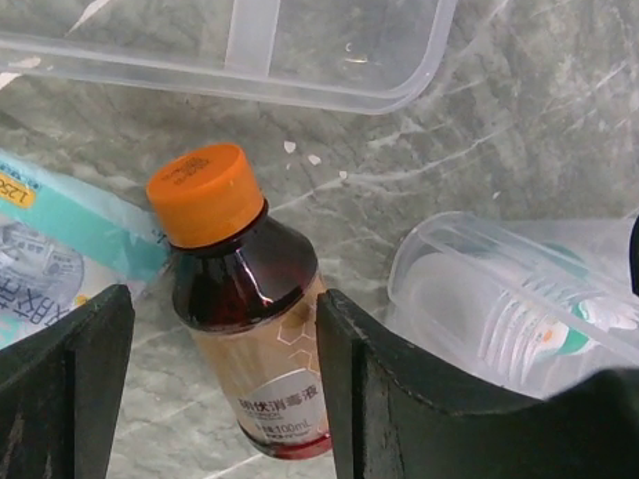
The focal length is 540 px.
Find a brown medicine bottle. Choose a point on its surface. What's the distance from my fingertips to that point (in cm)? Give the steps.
Where the fingertips would meet: pixel (233, 290), depth: about 14.9 cm
Brown medicine bottle: pixel (249, 285), depth: about 14.2 cm
Ahead = object depth - fingertip depth = 14.2 - 14.9 = -0.7 cm
Right of the fingertips: about 0.4 cm
Down from the fingertips: about -0.2 cm
Straight-line distance = sqrt(ahead^2 + right^2 + down^2) = sqrt((-0.7)^2 + 0.4^2 + (-0.2)^2) = 0.8 cm
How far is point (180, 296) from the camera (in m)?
0.152
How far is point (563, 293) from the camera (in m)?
0.163
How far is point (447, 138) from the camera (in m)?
0.201
